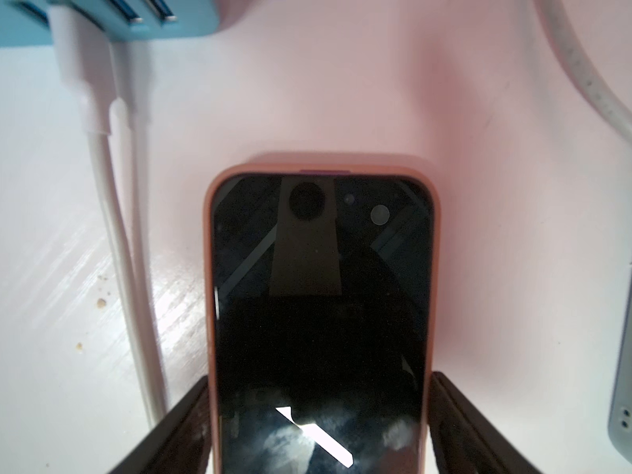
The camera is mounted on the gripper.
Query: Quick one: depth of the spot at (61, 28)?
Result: About 68 millimeters from the camera.
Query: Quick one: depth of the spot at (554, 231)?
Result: About 98 millimeters from the camera.
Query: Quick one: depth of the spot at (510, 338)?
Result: About 102 millimeters from the camera.
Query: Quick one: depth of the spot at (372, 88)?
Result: About 88 millimeters from the camera.
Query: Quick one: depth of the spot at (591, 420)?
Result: About 108 millimeters from the camera.
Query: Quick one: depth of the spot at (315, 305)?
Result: About 84 millimeters from the camera.
